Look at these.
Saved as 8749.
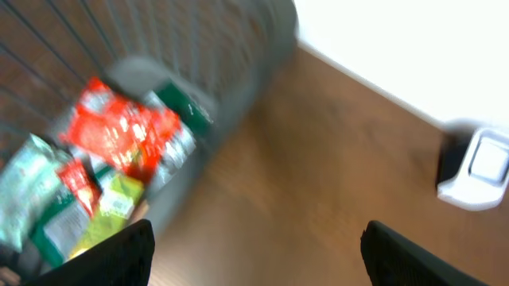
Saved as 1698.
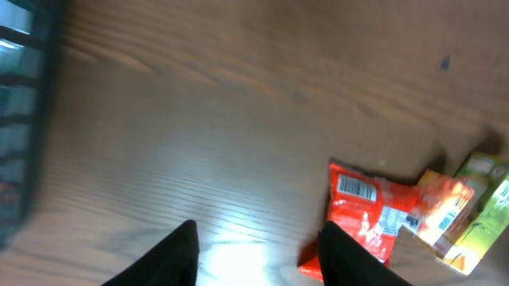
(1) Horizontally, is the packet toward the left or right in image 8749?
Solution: left
